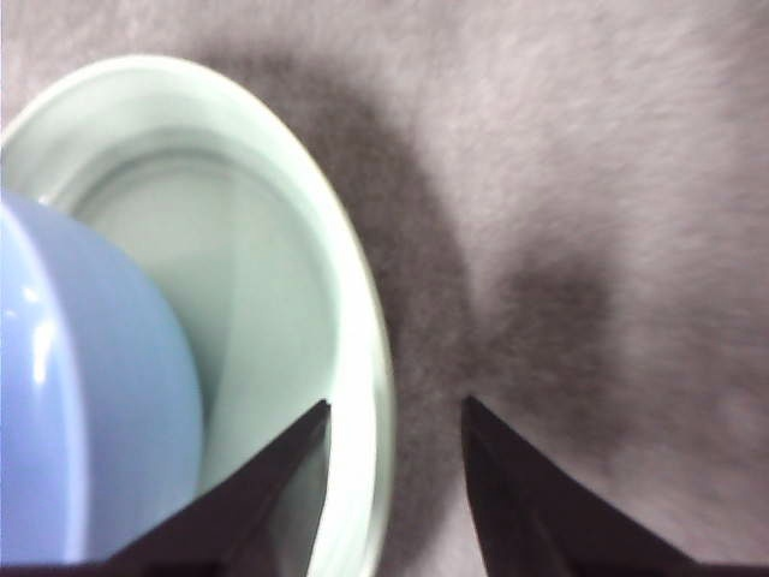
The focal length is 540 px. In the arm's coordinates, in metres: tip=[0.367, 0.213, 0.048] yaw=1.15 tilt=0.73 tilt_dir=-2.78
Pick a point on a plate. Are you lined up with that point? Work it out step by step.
Plate: at (148, 147)
Going straight down, the gripper lands at: (398, 417)
Offset right in the image ≈ -0.084 m
Offset up in the image ≈ 0.077 m
Image right, in the arm's axes = (cos(yaw), sin(yaw)) = (cos(1.15), sin(1.15)) = (0.408, 0.913)
Image up, in the arm's axes = (-sin(yaw), cos(yaw)) = (-0.913, 0.408)
Move = offset right × image right + offset up × image up = -0.084 × (0.408, 0.913) + 0.077 × (-0.913, 0.408) = (-0.105, -0.045) m
Target = tip + move = (0.367, 0.213) + (-0.105, -0.045) = (0.262, 0.168) m
Length of the move = √((-0.105)² + (-0.045)²) = 0.114 m
Lined up (within 0.02 m)? 0.114 ≥ 0.02, so no
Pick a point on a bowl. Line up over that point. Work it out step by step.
Bowl: at (102, 420)
Going straight down, the gripper lands at: (398, 417)
Offset right in the image ≈ -0.049 m
Offset up in the image ≈ -0.001 m
Image right, in the arm's axes = (cos(yaw), sin(yaw)) = (cos(1.15), sin(1.15)) = (0.408, 0.913)
Image up, in the arm's axes = (-sin(yaw), cos(yaw)) = (-0.913, 0.408)
Move = offset right × image right + offset up × image up = -0.049 × (0.408, 0.913) + (-0.001) × (-0.913, 0.408) = (-0.019, -0.045) m
Target = tip + move = (0.367, 0.213) + (-0.019, -0.045) = (0.348, 0.168) m
Length of the move = √((-0.019)² + (-0.045)²) = 0.049 m
Lined up to begin with (within 0.02 m)? 0.049 ≥ 0.02, so no
